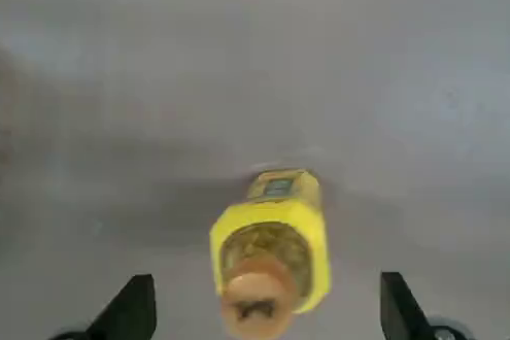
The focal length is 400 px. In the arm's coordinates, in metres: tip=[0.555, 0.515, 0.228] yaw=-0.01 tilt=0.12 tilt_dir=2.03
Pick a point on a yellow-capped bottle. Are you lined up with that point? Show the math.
Yellow-capped bottle: at (269, 251)
Where the gripper would land: (281, 244)
Gap right in the picture: about -0.006 m
Gap up in the picture: about -0.002 m
Picture right, in the arm's axes = (cos(yaw), sin(yaw)) = (cos(-0.01), sin(-0.01)) = (1.000, -0.010)
Picture up, in the arm's axes = (-sin(yaw), cos(yaw)) = (0.010, 1.000)
Move = gap right * picture right + gap up * picture up = -0.006 * (1.000, -0.010) + (-0.002) * (0.010, 1.000) = (-0.006, -0.002) m
Target = tip + move = (0.555, 0.515) + (-0.006, -0.002) = (0.549, 0.513) m
Length of the move = sqrt((-0.006)^2 + (-0.002)^2) = 0.006 m
Lined up (within 0.02 m)? 0.006 < 0.02, so yes
